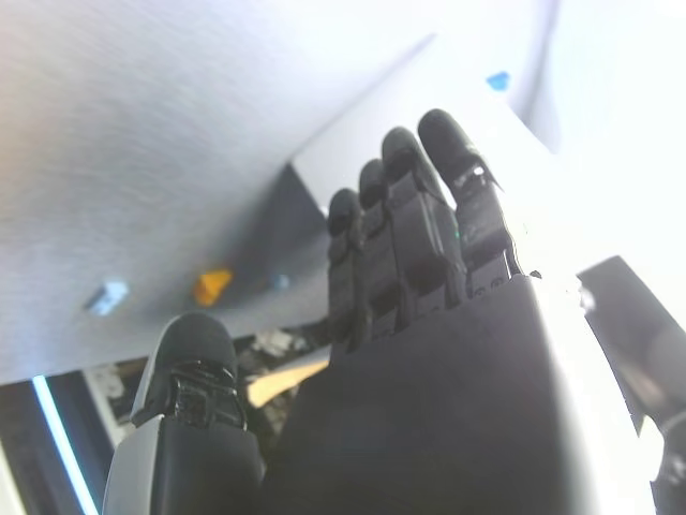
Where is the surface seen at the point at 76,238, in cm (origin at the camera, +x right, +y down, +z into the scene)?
(-19.1, -2.3, 22.9)

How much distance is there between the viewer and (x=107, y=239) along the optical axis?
0.809ft

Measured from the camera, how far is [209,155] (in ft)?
0.762

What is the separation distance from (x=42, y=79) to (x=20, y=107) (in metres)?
0.017

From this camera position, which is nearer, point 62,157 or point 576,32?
point 62,157

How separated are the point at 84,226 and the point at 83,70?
0.112 m

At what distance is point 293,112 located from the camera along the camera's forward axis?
9.46 inches

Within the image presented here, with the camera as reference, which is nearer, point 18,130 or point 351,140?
point 18,130

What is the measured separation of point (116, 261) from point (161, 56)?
173 millimetres

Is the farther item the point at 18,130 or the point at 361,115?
the point at 361,115

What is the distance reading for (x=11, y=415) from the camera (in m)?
0.490

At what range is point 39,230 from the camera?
206 millimetres

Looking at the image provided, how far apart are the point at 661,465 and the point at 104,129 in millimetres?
658

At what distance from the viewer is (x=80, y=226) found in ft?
0.730

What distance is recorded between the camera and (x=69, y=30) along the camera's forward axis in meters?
0.134

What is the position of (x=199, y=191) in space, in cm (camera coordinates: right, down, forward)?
(-12.1, -6.0, 25.6)

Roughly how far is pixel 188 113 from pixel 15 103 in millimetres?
74

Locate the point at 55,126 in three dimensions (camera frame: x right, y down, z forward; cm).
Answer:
(-14.6, -6.9, 16.2)

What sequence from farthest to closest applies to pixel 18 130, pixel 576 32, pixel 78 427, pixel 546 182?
1. pixel 78 427
2. pixel 576 32
3. pixel 546 182
4. pixel 18 130

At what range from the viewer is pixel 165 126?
0.641ft

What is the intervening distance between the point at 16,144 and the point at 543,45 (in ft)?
1.377

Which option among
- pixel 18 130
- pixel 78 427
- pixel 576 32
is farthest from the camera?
pixel 78 427

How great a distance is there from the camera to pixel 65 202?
0.657 ft
